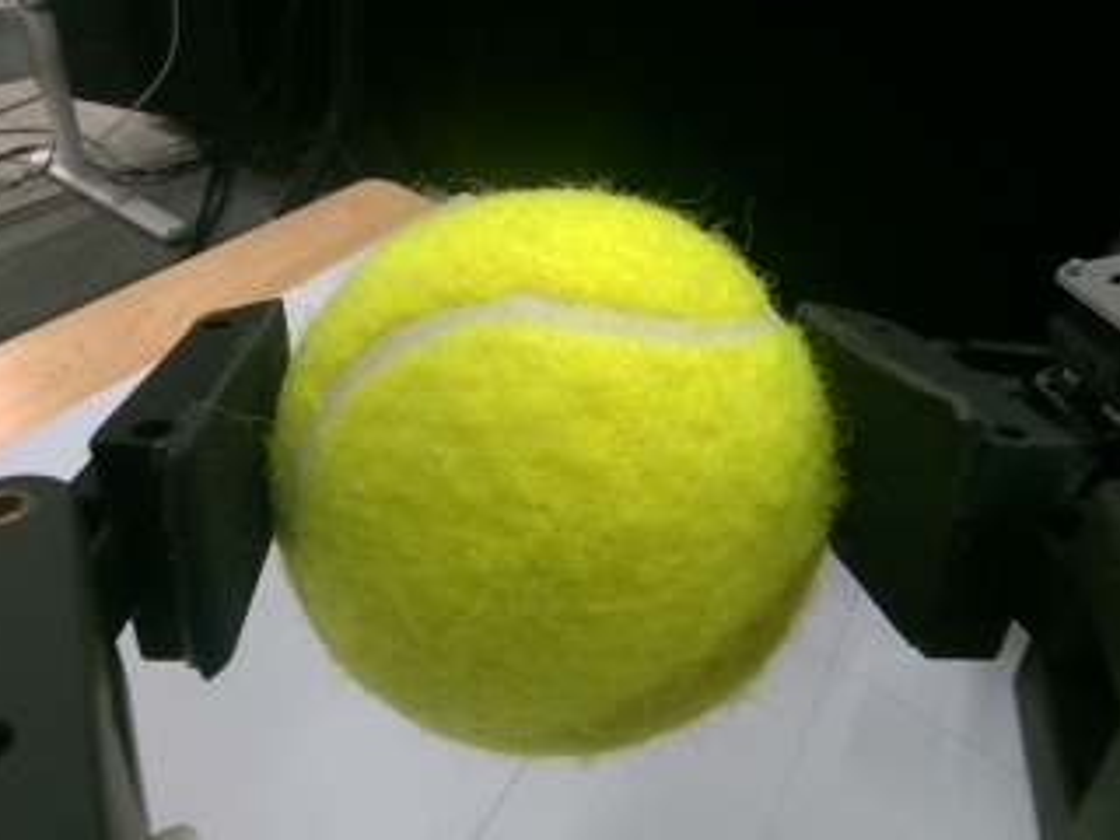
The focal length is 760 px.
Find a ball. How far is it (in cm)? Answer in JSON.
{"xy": [554, 467], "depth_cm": 7.5}
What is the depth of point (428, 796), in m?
0.289
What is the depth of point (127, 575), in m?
0.079
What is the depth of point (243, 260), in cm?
57.6
